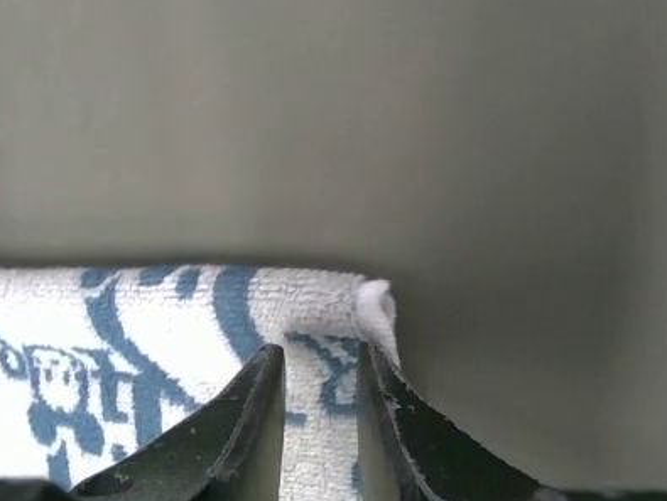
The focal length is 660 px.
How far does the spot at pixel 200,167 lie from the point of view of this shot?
16.9 cm.
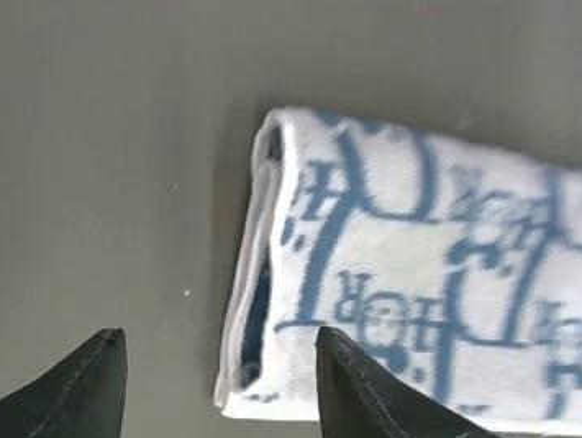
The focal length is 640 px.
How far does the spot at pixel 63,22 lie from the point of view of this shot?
23.6 cm.
